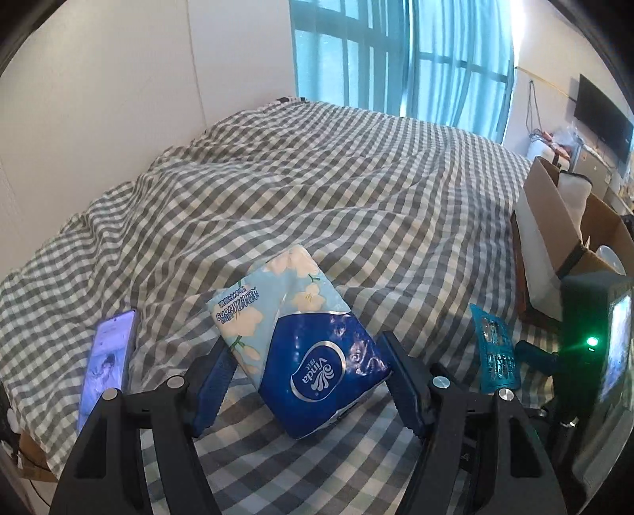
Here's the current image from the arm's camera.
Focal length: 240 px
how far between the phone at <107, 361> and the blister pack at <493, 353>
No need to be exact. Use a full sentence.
From the phone at <107, 361> to the blister pack at <493, 353> it is 35 cm.
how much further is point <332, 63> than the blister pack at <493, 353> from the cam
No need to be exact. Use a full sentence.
With the blister pack at <493, 353> set to zero depth, point <332, 63> sits at 59 cm.
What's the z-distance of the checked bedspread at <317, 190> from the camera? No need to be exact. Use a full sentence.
The image puts the checked bedspread at <317, 190> at a depth of 28 cm.
